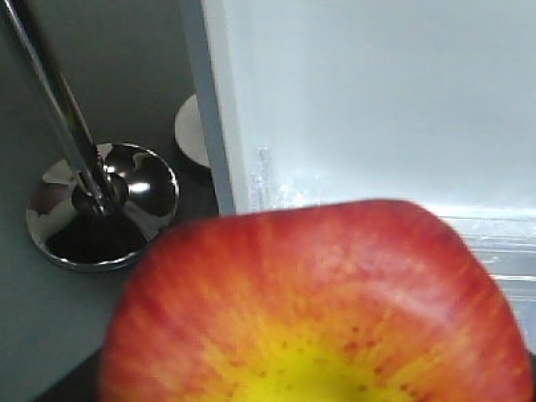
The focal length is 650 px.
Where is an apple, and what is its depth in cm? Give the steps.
Position in the image: (315, 374)
Opposite edges: (100, 380), (531, 380)
Size in the image = 531 - 100 = 431 px
True size ~ 5.9 cm
Depth = focal length * true size / size in the image = 650 * 5.9 / 431 = 8.9 cm
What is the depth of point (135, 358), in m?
0.086
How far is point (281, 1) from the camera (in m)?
0.379
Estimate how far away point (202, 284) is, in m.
0.089
